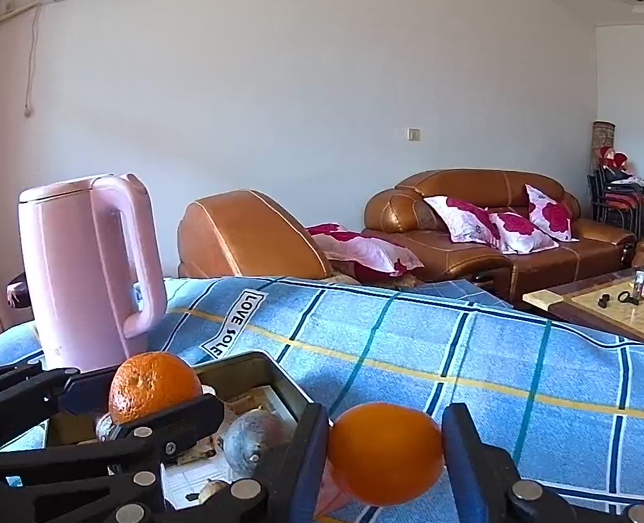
Of the tray at <288, 383> and pixel <367, 151>, which is a longer way from the camera?
pixel <367, 151>
Pixel <481, 407> and pixel <573, 98>: which is further from the camera?
pixel <573, 98>
For my depth test, please say which of pixel <269, 396> and pixel <270, 152> is the farther object.
pixel <270, 152>
Depth to pixel <270, 33>, please. Measure in m. No need to be exact. Leave out the unit.
2.1
How far is pixel <234, 184> located from the tray at <288, 383>? Measure in m. No need to be exact. Leave out the unit.
2.1
